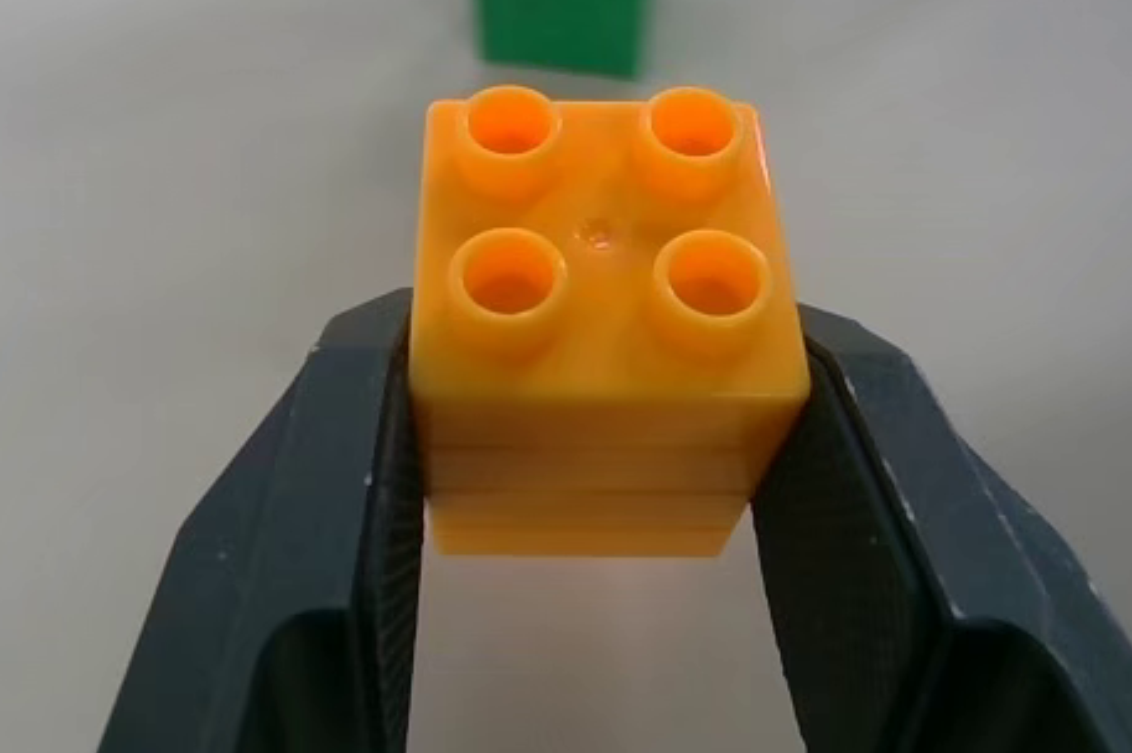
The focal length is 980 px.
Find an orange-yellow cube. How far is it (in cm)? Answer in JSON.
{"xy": [608, 375], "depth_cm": 8.0}
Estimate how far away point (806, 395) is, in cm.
7.8
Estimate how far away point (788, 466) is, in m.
0.083
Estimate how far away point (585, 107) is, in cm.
9.3
